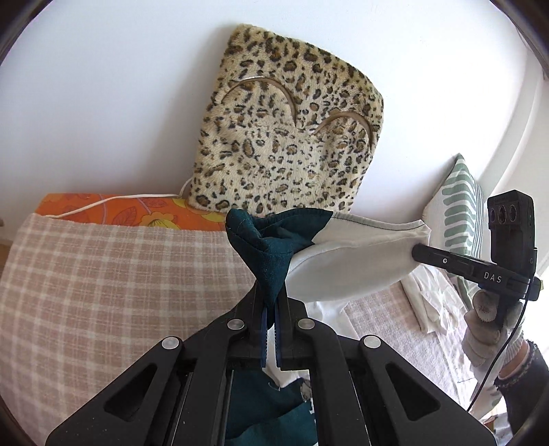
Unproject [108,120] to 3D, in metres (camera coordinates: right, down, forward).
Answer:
(-0.313, -0.206, 0.275)

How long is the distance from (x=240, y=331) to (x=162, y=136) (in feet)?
1.31

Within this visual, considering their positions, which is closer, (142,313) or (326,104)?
(142,313)

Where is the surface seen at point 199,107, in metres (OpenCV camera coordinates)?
(-0.130, -0.219, 0.325)

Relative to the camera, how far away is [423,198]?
703 mm

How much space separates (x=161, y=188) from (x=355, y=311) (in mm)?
452

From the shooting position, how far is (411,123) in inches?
17.89

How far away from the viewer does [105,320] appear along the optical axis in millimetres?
176

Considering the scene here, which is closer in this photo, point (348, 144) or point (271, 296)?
point (271, 296)

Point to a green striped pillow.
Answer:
(460,206)

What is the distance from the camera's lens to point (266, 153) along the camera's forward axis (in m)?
0.36

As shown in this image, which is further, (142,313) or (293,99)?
(293,99)

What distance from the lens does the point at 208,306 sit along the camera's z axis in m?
0.25

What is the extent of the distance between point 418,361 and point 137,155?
696 millimetres

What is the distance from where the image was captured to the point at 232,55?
9.86 inches

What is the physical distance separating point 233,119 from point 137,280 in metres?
0.29

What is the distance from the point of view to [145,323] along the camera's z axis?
0.20 m

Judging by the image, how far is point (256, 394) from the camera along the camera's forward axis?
17.4cm
